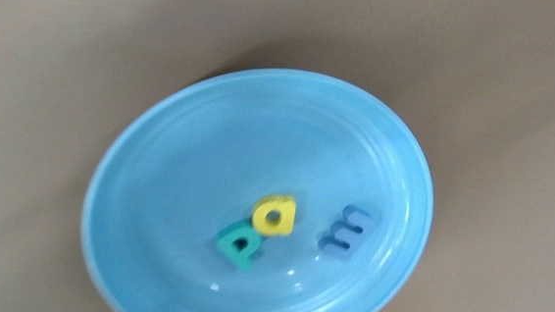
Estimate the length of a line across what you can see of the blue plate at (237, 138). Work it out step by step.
Actual span ≈ 19.2 cm
Edge pixels: (83, 214), (430, 214)
Span in pixels = 430 - 83 = 347 px
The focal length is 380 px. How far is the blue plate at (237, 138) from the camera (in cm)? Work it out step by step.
Distance from the camera = focal length * actual span / span in pixels = 380 * 19.2 / 347 = 21.0 cm
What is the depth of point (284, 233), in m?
0.23
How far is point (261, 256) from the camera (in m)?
0.24
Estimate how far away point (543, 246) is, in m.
0.29
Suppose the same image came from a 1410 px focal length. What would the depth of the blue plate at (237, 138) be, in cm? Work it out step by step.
Distance from the camera = focal length * actual span / span in pixels = 1410 * 19.2 / 347 = 78.0 cm
